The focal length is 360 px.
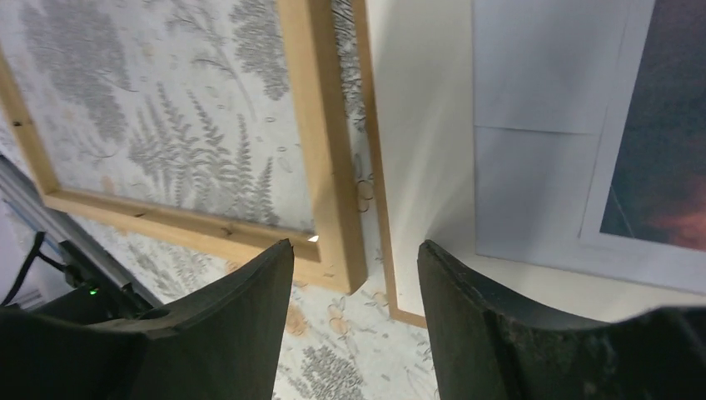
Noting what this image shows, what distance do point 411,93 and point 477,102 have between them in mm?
24

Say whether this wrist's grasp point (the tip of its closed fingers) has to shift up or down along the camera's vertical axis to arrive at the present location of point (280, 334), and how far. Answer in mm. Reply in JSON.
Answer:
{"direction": "down", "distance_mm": 27}

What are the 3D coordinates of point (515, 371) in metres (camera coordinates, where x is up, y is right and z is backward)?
(-0.026, 0.025, -0.056)

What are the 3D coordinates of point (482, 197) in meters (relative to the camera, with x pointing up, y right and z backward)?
(0.002, 0.046, -0.130)

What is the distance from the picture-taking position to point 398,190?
0.485 feet

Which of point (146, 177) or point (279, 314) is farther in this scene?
point (146, 177)

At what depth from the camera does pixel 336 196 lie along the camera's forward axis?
0.509 feet

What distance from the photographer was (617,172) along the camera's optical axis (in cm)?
10.5

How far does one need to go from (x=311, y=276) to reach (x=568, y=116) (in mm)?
131

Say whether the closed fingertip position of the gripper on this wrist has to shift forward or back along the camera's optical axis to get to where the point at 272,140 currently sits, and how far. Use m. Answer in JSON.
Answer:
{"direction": "forward", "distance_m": 0.034}

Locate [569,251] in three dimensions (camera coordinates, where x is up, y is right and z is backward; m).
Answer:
(-0.016, 0.072, -0.120)

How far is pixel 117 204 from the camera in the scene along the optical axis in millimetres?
309

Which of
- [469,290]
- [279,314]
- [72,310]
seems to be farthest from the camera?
[72,310]

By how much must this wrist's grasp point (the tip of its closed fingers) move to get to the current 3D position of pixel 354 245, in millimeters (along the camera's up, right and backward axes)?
(-1, 0, -19)

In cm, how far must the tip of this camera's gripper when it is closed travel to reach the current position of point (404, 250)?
2.3

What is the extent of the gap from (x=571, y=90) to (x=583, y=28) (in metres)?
0.016

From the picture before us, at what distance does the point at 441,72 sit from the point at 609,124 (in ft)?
0.173

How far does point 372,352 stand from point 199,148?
0.159 m

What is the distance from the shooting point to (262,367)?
100 mm

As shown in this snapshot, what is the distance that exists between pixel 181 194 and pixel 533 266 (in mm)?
227

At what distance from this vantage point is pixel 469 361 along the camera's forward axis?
0.259 ft

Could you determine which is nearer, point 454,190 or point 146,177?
point 454,190

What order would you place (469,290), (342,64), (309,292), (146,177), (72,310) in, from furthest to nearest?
(72,310)
(146,177)
(309,292)
(342,64)
(469,290)

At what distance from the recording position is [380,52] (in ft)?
0.431

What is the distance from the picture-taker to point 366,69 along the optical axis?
13.8 cm

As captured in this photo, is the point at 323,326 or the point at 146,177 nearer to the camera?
the point at 323,326

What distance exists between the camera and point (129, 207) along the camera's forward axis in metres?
0.297
